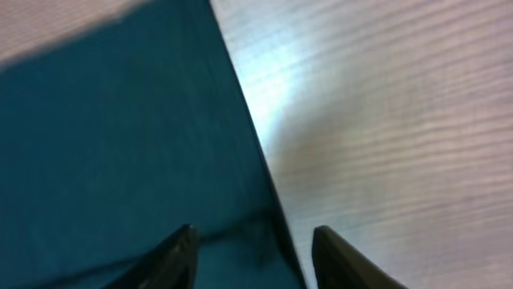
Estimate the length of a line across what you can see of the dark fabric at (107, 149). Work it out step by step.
Real span ≈ 20.7 cm
Opposite edges: (73, 41), (141, 253)
Span in pixels = sqrt((141 - 73)^2 + (253 - 41)^2) = 223 px
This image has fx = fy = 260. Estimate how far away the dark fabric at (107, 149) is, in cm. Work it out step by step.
Distance = focal length * real span / span in pixels = 260 * 20.7 / 223 = 24.1 cm
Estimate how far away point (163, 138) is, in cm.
23.3
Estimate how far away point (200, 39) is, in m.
0.217
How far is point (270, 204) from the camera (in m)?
0.230
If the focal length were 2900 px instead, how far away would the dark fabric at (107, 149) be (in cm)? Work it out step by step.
Distance = focal length * real span / span in pixels = 2900 * 20.7 / 223 = 269.2 cm
